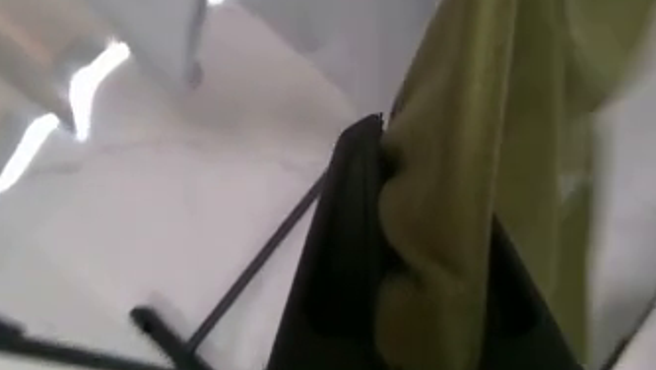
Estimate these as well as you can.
Seen from the camera, point column 65, row 225 lies at a depth of 1.3m.
From the lens, point column 215, row 54 is about 1.4m away.
Point column 282, row 148 is at a depth of 1.2m.
